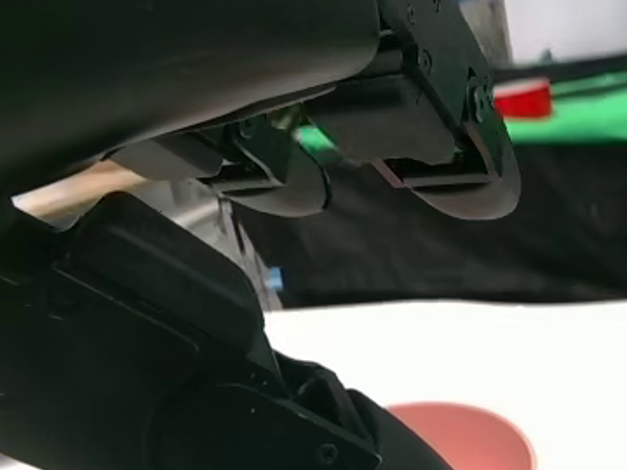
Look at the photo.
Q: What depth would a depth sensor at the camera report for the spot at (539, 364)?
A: 18.0 inches
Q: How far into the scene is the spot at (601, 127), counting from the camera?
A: 31.3 inches
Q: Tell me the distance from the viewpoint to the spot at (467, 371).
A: 18.5 inches
